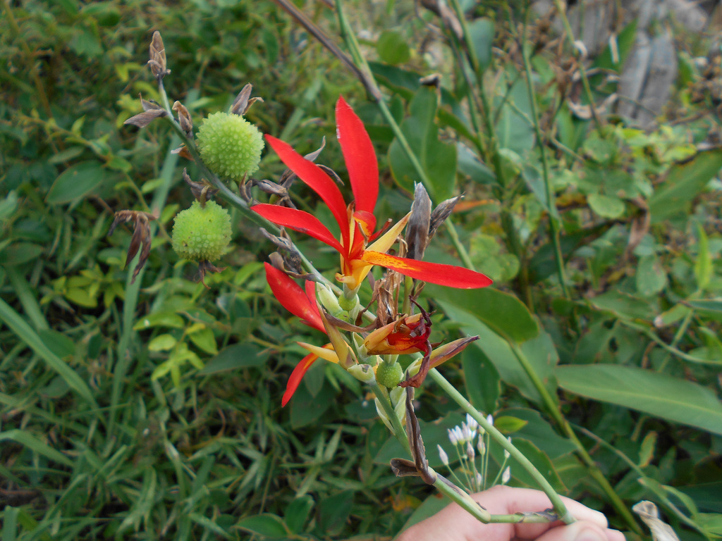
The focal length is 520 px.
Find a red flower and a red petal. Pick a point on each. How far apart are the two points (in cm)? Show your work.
Red flower: at (356, 213), depth ≈ 18.4 cm
Red petal: at (429, 270), depth ≈ 17.5 cm
Offset in the image plane ≈ 3.2 cm
Depth offset = 18.4 - 17.5 = 0.9 cm
Total distance = √(offset in the image plane² + depth offset²) = √(3.2² + 0.9²) = 3.3 cm
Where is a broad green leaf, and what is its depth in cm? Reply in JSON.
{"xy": [505, 354], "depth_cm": 37.9}
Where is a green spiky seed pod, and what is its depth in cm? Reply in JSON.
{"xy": [230, 145], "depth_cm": 19.0}
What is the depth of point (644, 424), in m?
0.42
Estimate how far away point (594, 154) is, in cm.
43.6
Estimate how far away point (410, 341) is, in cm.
17.9
